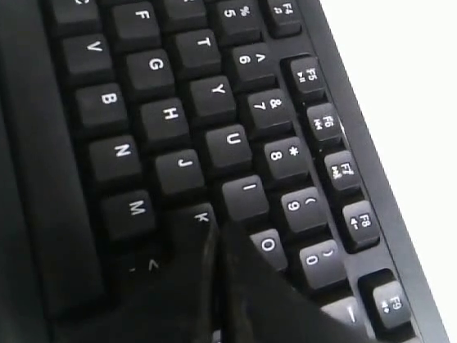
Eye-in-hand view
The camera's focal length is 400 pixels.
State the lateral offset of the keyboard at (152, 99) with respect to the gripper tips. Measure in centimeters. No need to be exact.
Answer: About 2 cm left.
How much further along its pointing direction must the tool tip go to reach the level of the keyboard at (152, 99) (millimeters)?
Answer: The keyboard at (152, 99) is 39 mm ahead.
